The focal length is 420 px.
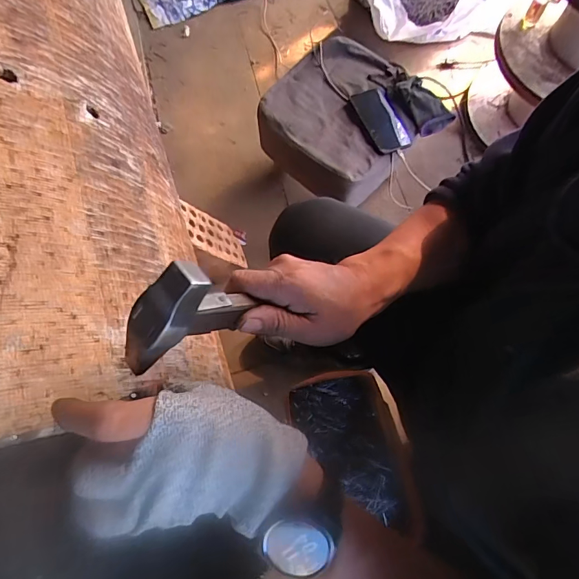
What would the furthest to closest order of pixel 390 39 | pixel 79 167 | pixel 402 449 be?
pixel 390 39
pixel 402 449
pixel 79 167

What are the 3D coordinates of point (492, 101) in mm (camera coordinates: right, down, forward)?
(542, -502, 1133)

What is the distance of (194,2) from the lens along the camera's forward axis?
1.262m

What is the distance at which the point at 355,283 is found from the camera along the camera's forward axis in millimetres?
368

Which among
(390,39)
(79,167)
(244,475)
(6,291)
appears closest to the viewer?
(244,475)

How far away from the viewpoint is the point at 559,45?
3.082ft

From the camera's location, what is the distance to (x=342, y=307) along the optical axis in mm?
344

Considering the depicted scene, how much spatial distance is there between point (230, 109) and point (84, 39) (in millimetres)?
683

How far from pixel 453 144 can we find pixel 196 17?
0.834 metres

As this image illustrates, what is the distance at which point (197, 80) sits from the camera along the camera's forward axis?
1184mm

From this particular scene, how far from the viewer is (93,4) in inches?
22.16

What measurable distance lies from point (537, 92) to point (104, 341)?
3.349 ft

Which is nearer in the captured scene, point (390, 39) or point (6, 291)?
point (6, 291)

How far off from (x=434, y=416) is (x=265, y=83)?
105.1cm

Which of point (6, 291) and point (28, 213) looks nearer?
point (6, 291)

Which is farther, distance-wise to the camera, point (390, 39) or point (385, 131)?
point (390, 39)

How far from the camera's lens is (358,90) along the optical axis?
91.5 centimetres

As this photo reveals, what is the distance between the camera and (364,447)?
1.596 ft

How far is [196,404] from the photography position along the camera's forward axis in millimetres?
262

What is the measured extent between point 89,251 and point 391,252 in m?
0.267

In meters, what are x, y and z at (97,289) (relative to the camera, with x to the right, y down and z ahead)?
(-0.161, 0.000, 0.355)

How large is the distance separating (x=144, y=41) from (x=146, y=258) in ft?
3.526

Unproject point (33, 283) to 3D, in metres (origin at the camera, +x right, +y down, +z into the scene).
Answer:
(-0.193, -0.005, 0.320)
